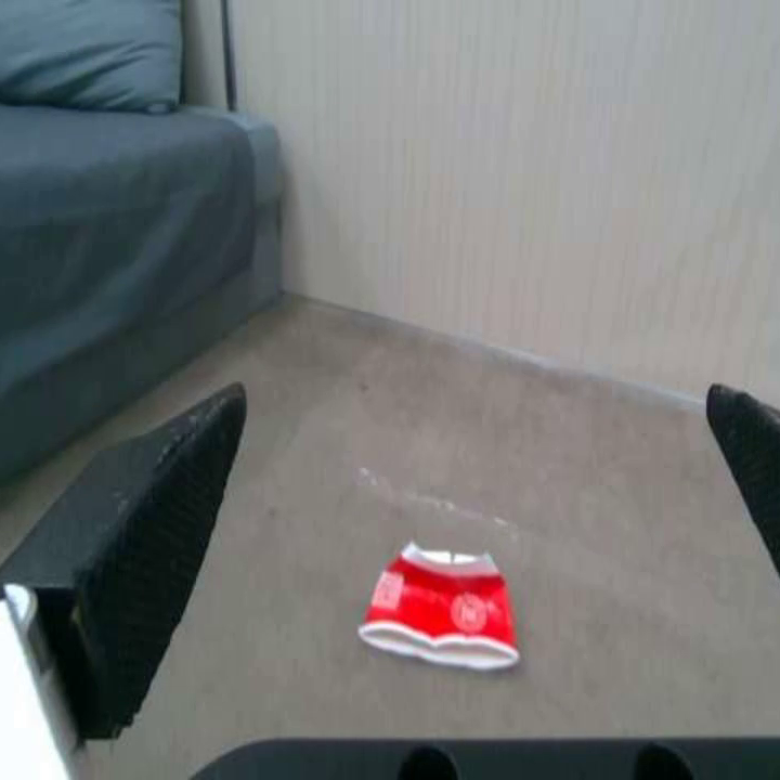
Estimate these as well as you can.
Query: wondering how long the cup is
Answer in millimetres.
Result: I'd guess 157 millimeters.
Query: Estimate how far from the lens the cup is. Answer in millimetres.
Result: It's 585 millimeters away.
